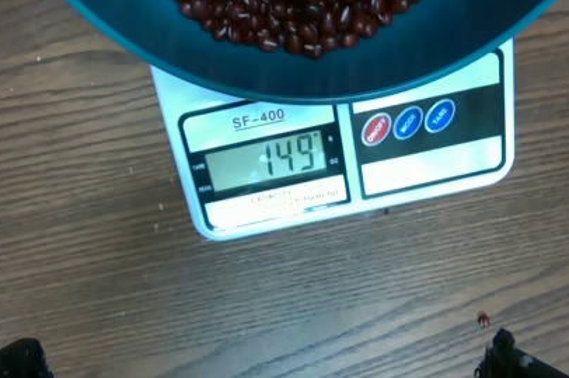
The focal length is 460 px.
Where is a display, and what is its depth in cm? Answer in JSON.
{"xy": [288, 156], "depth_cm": 20.5}
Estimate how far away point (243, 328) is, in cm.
24.3
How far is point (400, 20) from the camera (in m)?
0.167
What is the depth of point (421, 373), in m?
0.252
